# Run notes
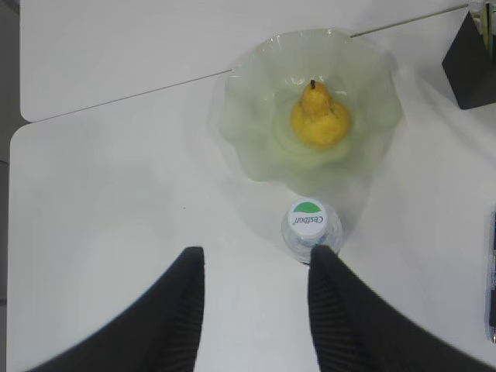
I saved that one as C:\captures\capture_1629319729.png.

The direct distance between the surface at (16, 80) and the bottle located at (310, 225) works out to 625 millimetres.
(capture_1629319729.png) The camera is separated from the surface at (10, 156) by 596 millimetres.
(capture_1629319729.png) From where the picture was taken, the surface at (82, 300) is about 505 millimetres away.
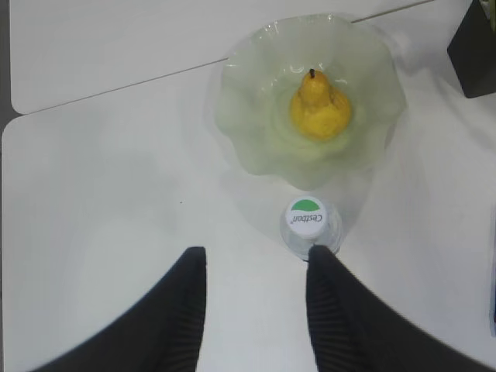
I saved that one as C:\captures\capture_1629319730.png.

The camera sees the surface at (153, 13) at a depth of 591 millimetres.
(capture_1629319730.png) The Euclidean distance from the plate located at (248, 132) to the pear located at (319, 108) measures 97 millimetres.
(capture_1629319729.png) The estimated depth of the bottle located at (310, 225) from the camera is 300 millimetres.
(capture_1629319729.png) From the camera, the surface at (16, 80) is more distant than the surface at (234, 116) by 185 millimetres.
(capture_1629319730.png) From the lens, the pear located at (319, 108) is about 425 millimetres away.
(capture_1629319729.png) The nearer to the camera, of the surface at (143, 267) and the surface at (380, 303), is the surface at (380, 303).
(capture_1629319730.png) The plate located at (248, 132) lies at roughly 477 millimetres from the camera.
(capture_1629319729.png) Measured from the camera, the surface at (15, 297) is 525 millimetres away.
